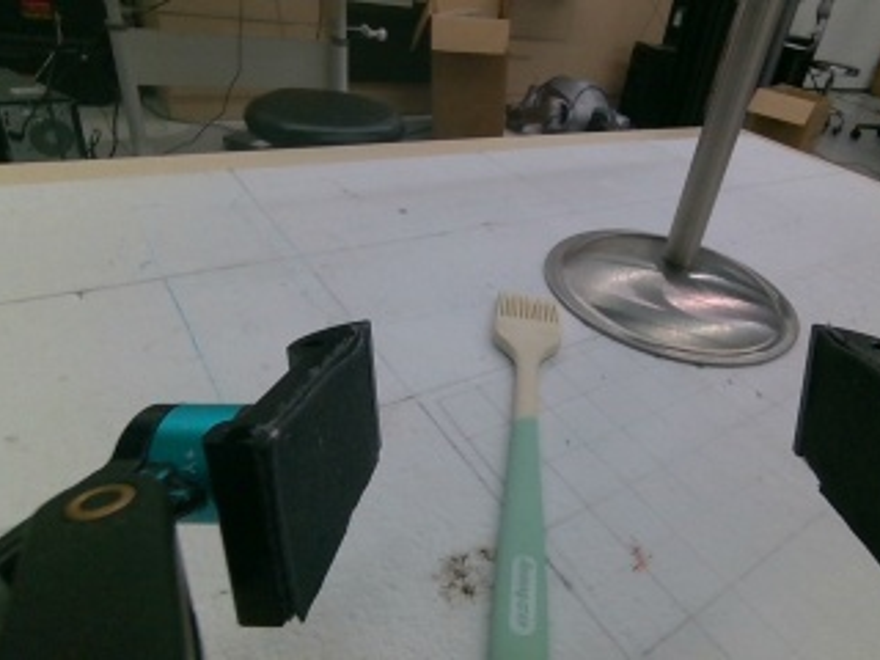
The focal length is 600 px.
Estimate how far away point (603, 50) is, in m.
3.10
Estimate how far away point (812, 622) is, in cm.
18.4
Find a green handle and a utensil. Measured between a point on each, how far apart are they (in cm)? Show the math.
Green handle: pixel (521, 570), depth ≈ 18.4 cm
Utensil: pixel (529, 334), depth ≈ 28.7 cm
Gap across the image ≈ 7.2 cm
Depth gap = 28.7 − 18.4 = 10.3 cm
Straight-line distance = √(gap across the image² + depth gap²) = √(7.2² + 10.3²) = 12.6 cm
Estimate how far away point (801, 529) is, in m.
0.22
